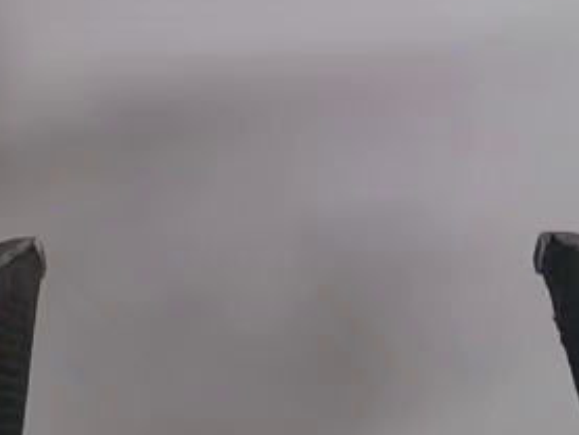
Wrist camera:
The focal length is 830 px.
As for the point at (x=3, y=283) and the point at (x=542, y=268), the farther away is the point at (x=542, y=268).
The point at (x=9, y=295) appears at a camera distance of 8 centimeters.
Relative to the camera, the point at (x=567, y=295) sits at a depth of 10 centimeters.
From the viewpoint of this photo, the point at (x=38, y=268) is 10 centimeters away.
